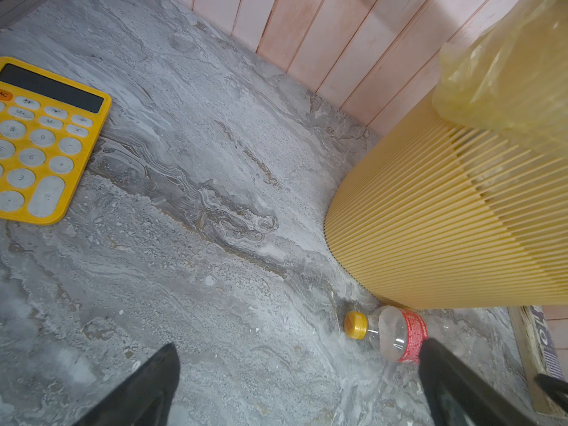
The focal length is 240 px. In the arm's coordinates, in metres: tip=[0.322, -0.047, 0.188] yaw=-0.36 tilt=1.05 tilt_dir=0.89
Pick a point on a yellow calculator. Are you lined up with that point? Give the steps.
Yellow calculator: at (21, 141)
Going straight down, the gripper lands at: (206, 359)
Error right in the image ~ -0.183 m
Error up in the image ~ 0.156 m
Image right, in the arm's axes = (cos(yaw), sin(yaw)) = (cos(-0.36), sin(-0.36)) = (0.936, -0.352)
Image up, in the arm's axes = (-sin(yaw), cos(yaw)) = (0.352, 0.936)
Move = error right * image right + error up * image up = -0.183 * (0.936, -0.352) + 0.156 * (0.352, 0.936) = (-0.116, 0.210) m
Goal = tip + move = (0.322, -0.047) + (-0.116, 0.210) = (0.206, 0.163) m
Distance to move = sqrt((-0.116)**2 + 0.210**2) = 0.240 m
Lined up (within 0.02 m)? 0.240 >= 0.02, so no
